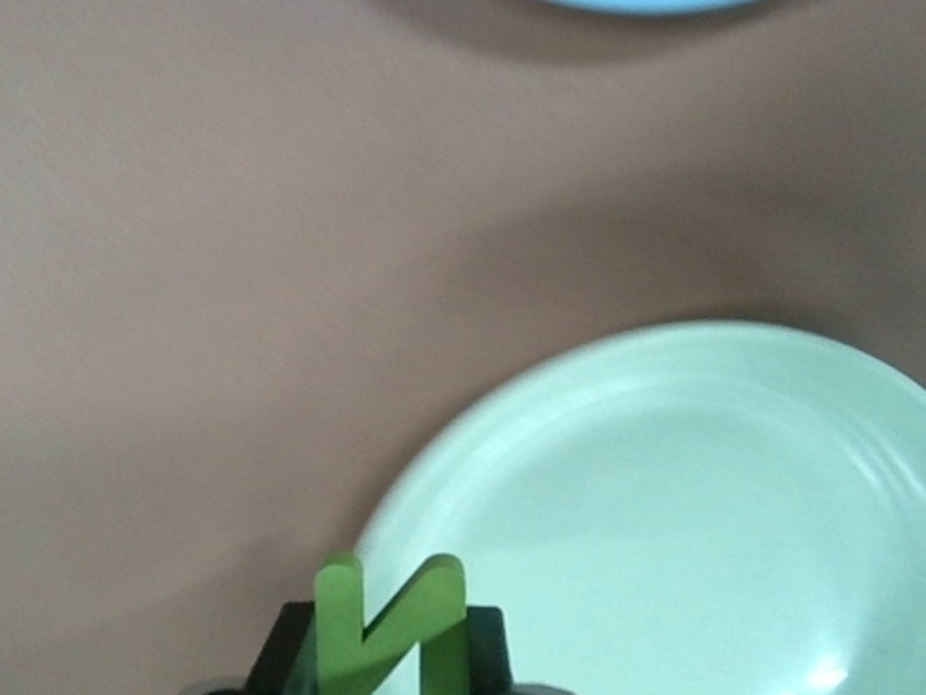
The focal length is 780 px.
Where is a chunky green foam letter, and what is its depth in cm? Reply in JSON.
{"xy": [359, 655], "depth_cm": 14.8}
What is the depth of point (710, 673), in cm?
24.0
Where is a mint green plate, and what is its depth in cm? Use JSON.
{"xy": [734, 529], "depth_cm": 23.0}
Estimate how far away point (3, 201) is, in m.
0.195
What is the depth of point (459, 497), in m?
0.213
